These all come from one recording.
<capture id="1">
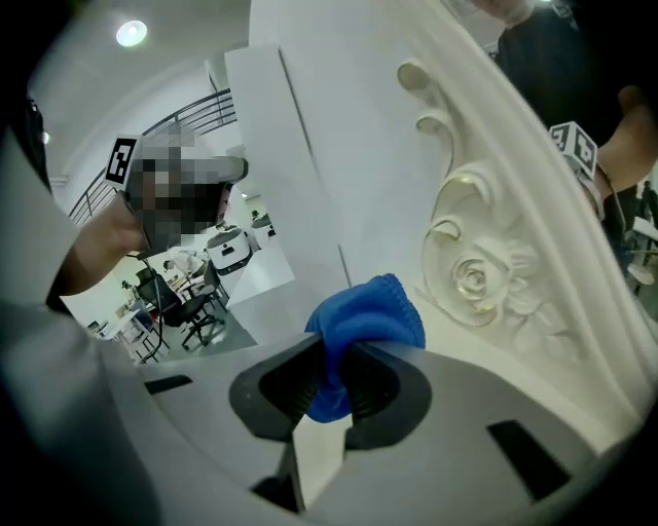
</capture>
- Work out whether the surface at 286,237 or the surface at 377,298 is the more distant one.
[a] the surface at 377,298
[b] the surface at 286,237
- b
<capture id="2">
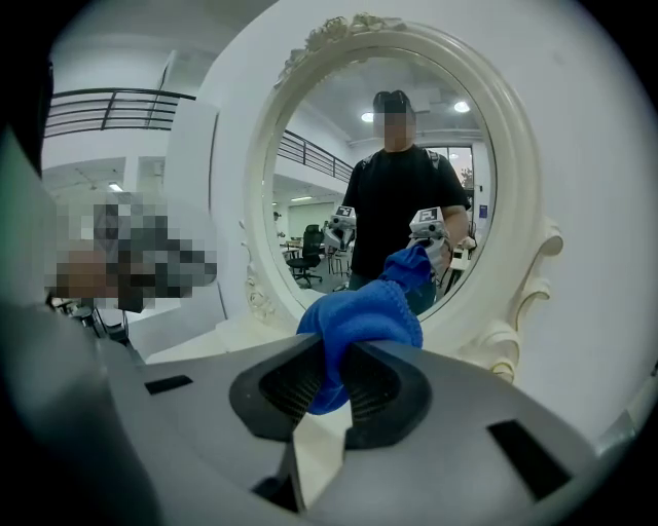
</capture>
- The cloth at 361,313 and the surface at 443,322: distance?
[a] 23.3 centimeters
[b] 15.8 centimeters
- b
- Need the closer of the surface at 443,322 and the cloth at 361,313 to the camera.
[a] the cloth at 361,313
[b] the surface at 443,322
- a
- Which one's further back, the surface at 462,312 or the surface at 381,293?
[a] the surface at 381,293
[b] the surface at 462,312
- b
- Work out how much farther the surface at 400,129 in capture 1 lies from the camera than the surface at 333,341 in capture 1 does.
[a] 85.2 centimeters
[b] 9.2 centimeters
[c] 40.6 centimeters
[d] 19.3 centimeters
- b
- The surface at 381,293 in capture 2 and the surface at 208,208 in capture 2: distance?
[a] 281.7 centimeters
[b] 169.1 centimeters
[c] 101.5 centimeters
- c
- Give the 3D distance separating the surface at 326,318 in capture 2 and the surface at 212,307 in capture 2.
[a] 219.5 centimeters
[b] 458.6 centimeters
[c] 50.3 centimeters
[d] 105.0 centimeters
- d
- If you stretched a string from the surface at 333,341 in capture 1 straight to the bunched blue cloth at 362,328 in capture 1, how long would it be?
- 2.0 centimeters
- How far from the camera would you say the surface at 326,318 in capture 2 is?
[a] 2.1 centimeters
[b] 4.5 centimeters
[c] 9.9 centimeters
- c
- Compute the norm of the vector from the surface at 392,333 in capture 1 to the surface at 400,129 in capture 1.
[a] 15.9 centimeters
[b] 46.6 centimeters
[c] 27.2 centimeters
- c
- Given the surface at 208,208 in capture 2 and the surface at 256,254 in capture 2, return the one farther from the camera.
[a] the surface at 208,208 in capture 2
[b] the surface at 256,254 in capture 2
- a
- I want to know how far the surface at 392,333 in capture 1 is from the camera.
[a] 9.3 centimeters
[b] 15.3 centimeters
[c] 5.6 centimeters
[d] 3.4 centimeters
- a
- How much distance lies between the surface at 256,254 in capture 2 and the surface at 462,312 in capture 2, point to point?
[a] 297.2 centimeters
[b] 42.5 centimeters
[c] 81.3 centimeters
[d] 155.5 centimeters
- b
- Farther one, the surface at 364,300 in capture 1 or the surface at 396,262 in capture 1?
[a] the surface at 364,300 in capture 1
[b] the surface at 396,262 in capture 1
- b
